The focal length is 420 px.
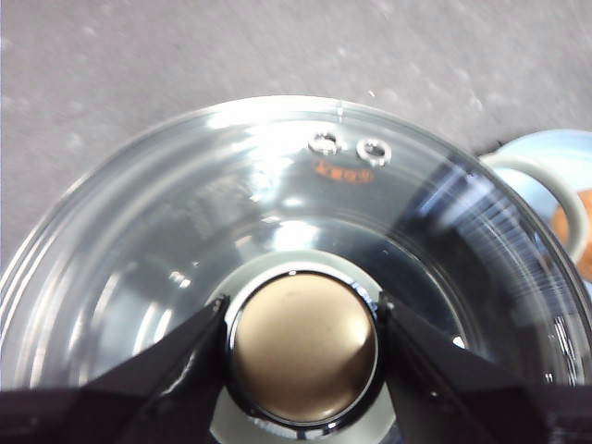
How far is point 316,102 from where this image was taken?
0.206 metres

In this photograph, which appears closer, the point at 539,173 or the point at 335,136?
the point at 335,136

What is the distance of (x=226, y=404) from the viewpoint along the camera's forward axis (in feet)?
0.376

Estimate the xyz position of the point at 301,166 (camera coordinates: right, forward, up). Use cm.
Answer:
(-0.1, 21.0, 2.8)

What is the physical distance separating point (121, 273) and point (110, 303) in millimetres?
15

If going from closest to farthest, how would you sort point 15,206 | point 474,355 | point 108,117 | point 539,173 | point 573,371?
point 474,355 → point 573,371 → point 539,173 → point 15,206 → point 108,117

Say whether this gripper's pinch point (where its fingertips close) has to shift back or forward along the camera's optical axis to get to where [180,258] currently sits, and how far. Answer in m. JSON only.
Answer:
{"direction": "forward", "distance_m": 0.081}

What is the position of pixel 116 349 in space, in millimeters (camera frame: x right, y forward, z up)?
(-87, 196, -59)

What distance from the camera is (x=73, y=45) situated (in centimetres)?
40.3

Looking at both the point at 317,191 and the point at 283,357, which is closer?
the point at 283,357

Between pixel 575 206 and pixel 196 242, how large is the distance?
19.4cm

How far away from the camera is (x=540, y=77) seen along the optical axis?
38.9 centimetres

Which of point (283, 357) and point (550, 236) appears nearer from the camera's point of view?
point (283, 357)

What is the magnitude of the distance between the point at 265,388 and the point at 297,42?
1.218ft

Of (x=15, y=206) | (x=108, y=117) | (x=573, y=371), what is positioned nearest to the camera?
(x=573, y=371)

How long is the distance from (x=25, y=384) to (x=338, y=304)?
0.137m

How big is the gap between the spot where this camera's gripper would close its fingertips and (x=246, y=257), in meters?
0.092

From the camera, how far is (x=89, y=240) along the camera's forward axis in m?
0.187

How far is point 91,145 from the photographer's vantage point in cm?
36.1

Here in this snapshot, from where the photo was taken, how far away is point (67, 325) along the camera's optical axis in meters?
0.181

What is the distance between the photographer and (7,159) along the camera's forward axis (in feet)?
1.171

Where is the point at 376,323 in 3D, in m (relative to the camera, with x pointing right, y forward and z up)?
(0.020, 0.115, -0.028)

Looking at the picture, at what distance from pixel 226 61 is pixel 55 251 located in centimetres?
27.4

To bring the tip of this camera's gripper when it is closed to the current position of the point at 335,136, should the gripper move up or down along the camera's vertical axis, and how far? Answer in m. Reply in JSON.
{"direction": "up", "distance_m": 0.069}

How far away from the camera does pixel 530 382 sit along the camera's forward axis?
18.7 centimetres

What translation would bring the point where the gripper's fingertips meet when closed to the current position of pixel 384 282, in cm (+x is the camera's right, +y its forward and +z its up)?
(4.4, 9.2, -0.5)
